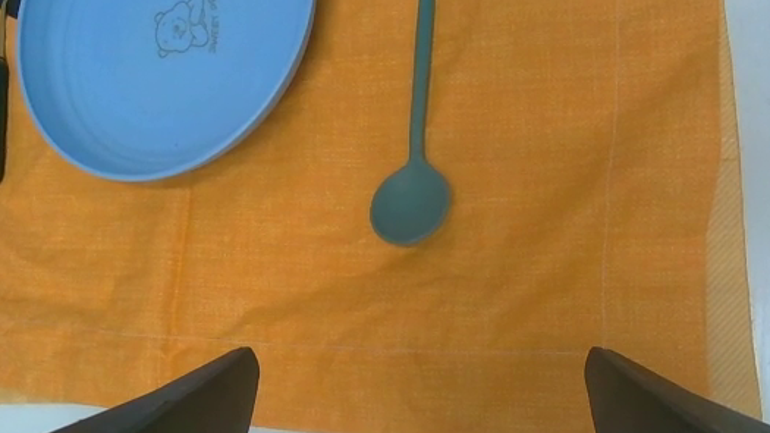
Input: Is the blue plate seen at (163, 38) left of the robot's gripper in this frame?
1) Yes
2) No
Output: 1) Yes
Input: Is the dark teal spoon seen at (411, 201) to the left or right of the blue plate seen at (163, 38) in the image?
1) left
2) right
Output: 2) right
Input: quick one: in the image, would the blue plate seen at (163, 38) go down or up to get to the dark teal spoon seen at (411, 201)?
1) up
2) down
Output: 2) down
